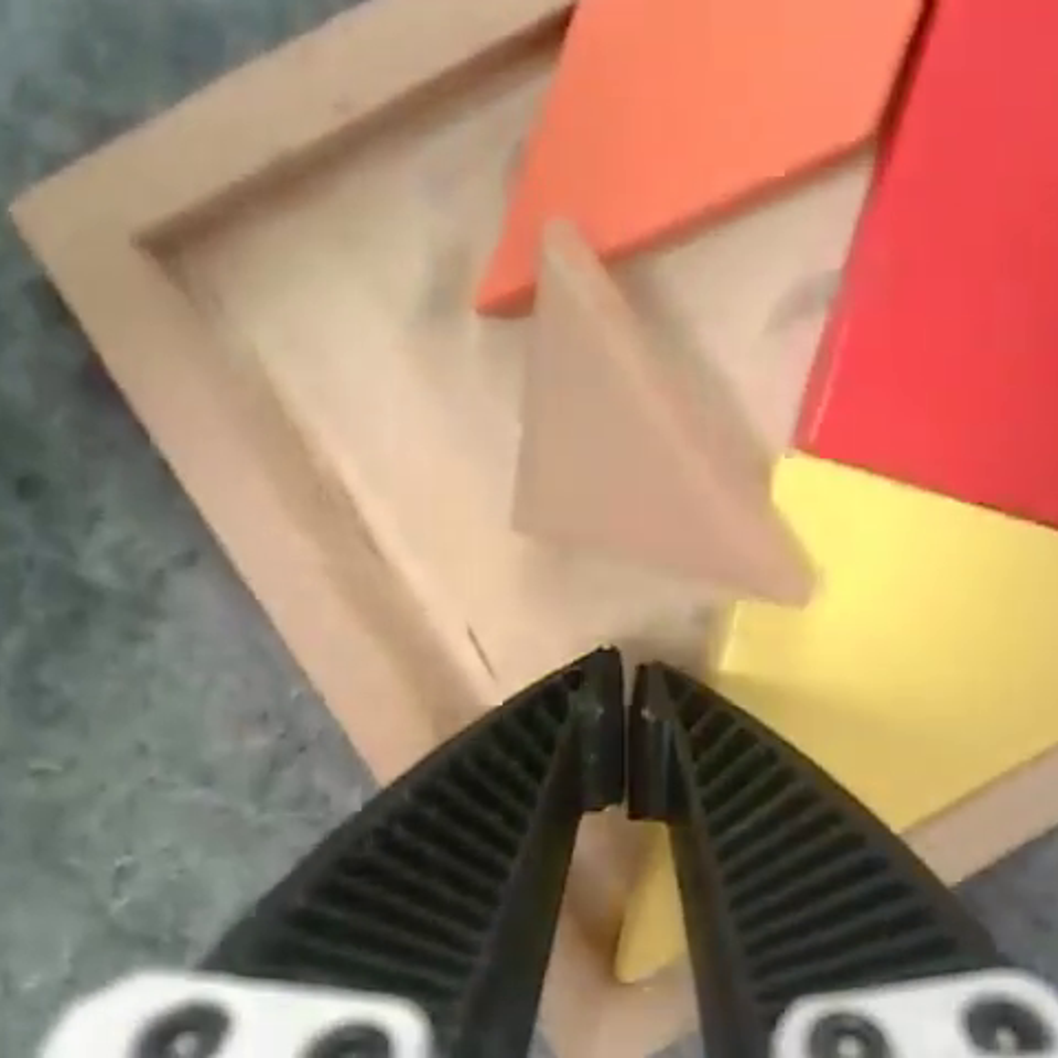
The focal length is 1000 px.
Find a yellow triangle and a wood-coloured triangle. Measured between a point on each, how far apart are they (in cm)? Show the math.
Yellow triangle: pixel (988, 638), depth ≈ 12.7 cm
Wood-coloured triangle: pixel (611, 433), depth ≈ 12.1 cm
Gap in the image plane ≈ 5.4 cm
Depth gap = 12.7 − 12.1 = 0.6 cm
Distance = √(gap in the image plane² + depth gap²) = √(5.4² + 0.6²) = 5.4 cm
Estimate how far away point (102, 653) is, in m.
0.13
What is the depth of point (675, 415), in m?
0.12
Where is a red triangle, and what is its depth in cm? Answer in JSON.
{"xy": [1034, 331], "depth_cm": 11.9}
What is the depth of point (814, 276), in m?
0.12
